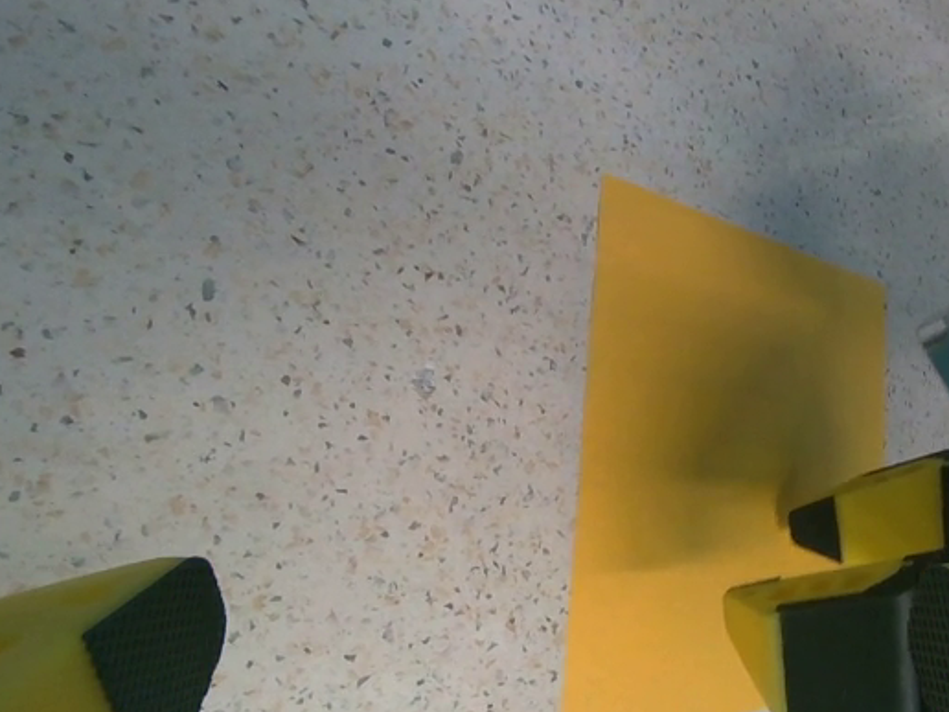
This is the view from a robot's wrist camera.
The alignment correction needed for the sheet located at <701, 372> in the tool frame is 5 centimeters right and 7 centimeters down.
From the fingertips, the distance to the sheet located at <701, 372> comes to 20 centimeters.
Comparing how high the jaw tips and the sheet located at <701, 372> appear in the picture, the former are lower.
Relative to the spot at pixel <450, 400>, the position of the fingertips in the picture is lower.
